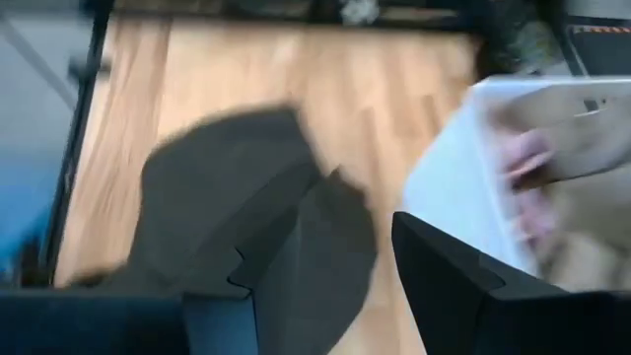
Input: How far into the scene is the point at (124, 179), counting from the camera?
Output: 43.1 cm
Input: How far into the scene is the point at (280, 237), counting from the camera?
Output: 8.3 cm
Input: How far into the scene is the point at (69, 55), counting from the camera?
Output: 49.0 cm
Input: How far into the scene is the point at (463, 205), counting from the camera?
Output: 30.6 cm
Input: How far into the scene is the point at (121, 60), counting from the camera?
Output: 49.8 cm
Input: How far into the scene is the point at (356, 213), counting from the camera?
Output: 45.3 cm
